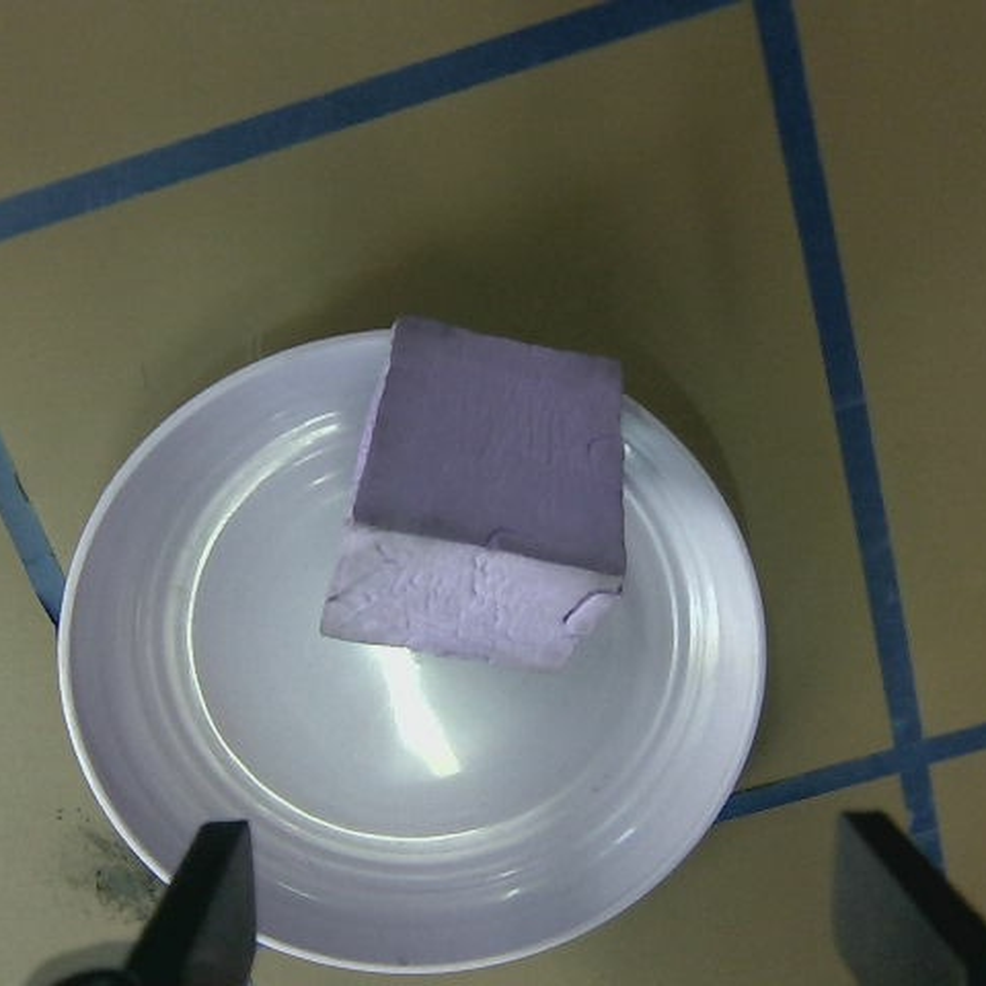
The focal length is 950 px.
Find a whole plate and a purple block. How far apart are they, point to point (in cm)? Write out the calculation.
Whole plate: at (169, 822), depth ≈ 28.5 cm
Purple block: at (487, 494), depth ≈ 20.0 cm
Gap across the image ≈ 13.6 cm
Depth gap = 28.5 - 20.0 = 8.5 cm
Distance = sqrt(gap across the image^2 + depth gap^2) = sqrt(13.6^2 + 8.5^2) = 16.0 cm
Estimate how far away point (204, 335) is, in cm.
26.2
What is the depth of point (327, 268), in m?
0.258
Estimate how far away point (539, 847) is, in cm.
30.5
